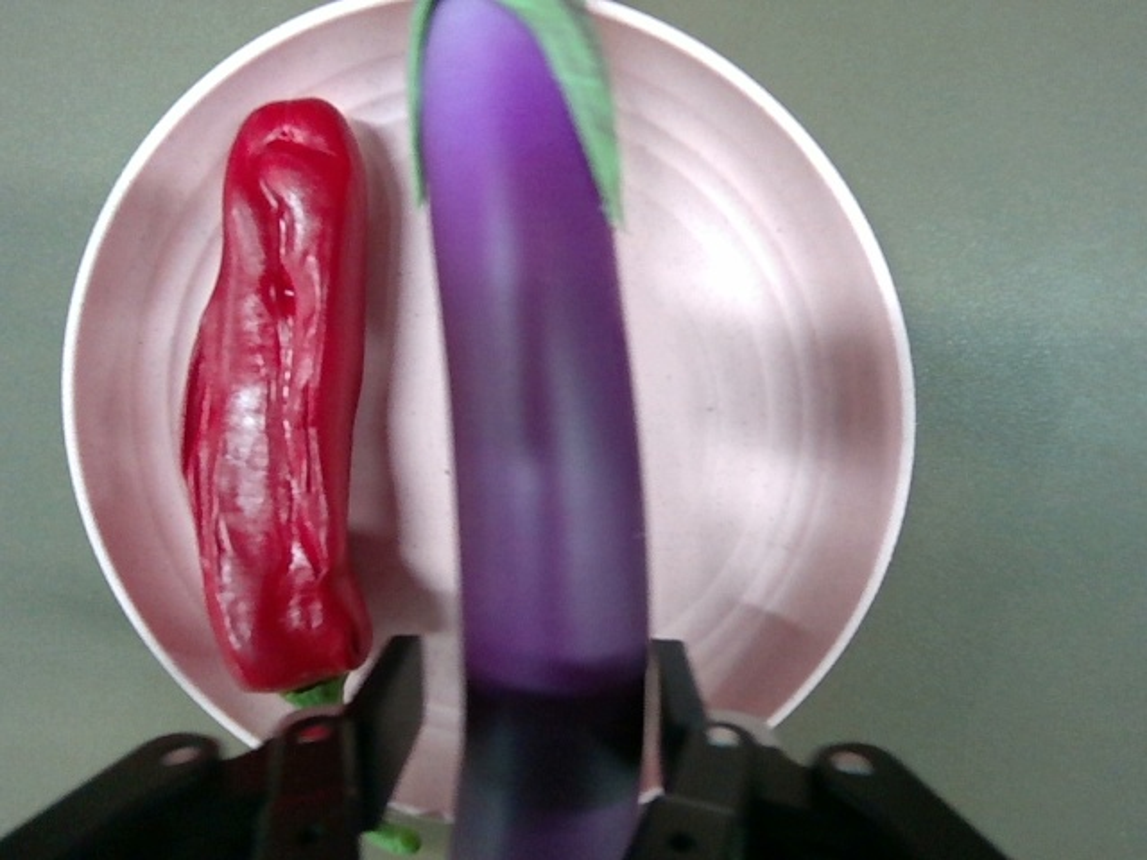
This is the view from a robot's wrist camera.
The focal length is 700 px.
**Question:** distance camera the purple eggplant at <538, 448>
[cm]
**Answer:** around 14.2cm

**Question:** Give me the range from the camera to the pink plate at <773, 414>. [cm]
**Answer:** around 17.3cm

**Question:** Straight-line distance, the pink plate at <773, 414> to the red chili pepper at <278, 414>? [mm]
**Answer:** around 117mm

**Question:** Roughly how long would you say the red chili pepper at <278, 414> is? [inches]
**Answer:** around 5.2in

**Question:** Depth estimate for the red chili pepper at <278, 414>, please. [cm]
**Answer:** around 15.4cm

